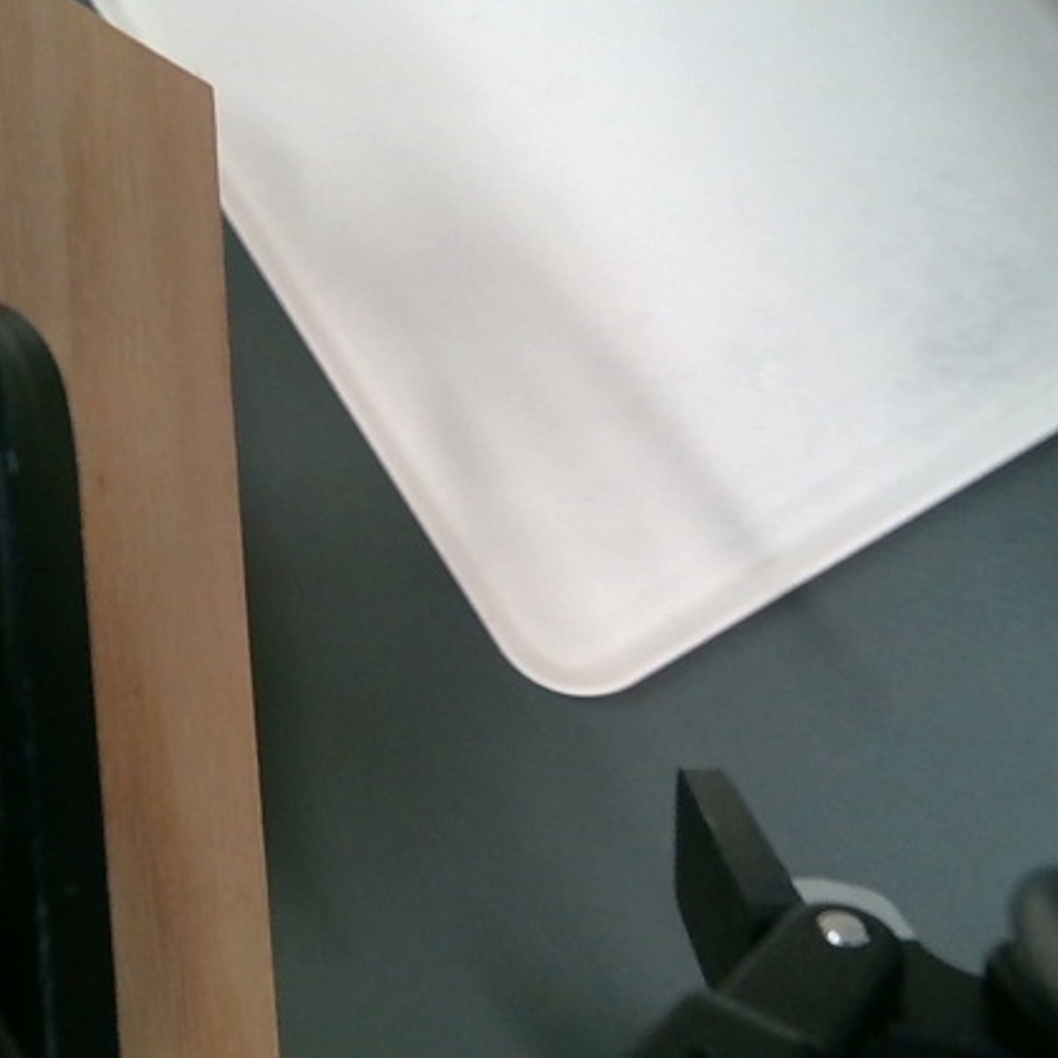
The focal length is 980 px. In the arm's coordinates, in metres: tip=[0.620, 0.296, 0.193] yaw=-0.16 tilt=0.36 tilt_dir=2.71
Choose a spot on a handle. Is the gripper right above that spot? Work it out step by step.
Handle: pixel (29, 602)
Where the gripper would land: (618, 577)
Gap right in the picture ≈ -0.021 m
Gap up in the picture ≈ 0.038 m, after correcting for the viewing angle (in raw pixels, the point is below the landing spot)
Picture right, in the arm's axes = (cos(yaw), sin(yaw)) = (cos(-0.16), sin(-0.16)) = (0.987, -0.159)
Picture up, in the arm's axes = (-sin(yaw), cos(yaw)) = (0.159, 0.987)
Move = gap right * picture right + gap up * picture up = -0.021 * (0.987, -0.159) + 0.038 * (0.159, 0.987) = (-0.015, 0.041) m
Target = tip + move = (0.620, 0.296) + (-0.015, 0.041) = (0.605, 0.337) m
Length of the move = sqrt((-0.015)^2 + 0.041^2) = 0.044 m
Lined up (within 0.02 m)? 0.044 >= 0.02, so no
